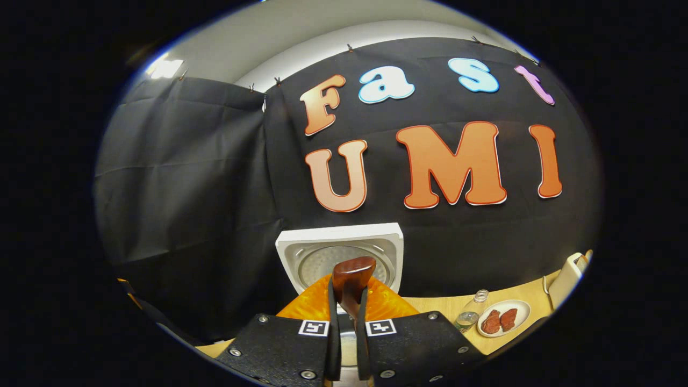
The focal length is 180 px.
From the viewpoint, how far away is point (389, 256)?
0.291 m

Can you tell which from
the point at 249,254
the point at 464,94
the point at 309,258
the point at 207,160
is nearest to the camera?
the point at 309,258

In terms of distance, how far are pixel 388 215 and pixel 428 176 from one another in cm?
21.4

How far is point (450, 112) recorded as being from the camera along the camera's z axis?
46.6 centimetres

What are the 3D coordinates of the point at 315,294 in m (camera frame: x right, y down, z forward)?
(-0.021, 0.071, 0.094)

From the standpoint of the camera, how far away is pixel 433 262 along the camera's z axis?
55.4cm

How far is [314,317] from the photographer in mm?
67

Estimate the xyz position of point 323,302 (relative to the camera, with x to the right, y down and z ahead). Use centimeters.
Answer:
(-1.4, 7.1, 8.4)

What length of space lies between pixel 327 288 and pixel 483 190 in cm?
59.0

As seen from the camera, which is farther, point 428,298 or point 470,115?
point 428,298

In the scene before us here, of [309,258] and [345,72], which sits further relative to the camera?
[345,72]

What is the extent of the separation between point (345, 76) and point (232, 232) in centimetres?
99.7

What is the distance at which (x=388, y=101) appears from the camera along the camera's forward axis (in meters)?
0.569

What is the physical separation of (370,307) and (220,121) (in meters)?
1.027

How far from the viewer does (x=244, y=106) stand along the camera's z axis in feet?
2.524

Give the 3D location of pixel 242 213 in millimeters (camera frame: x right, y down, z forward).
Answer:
(-520, 93, 739)

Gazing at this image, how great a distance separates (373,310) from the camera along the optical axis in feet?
0.253

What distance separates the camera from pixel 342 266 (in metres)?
0.107

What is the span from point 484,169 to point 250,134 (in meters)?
1.127

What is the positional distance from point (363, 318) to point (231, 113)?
1093 millimetres

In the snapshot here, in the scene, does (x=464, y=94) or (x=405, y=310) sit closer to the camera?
(x=405, y=310)

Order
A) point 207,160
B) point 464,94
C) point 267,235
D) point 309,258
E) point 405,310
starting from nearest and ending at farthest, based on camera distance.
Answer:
1. point 405,310
2. point 309,258
3. point 464,94
4. point 207,160
5. point 267,235

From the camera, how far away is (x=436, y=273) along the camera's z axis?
0.549 m
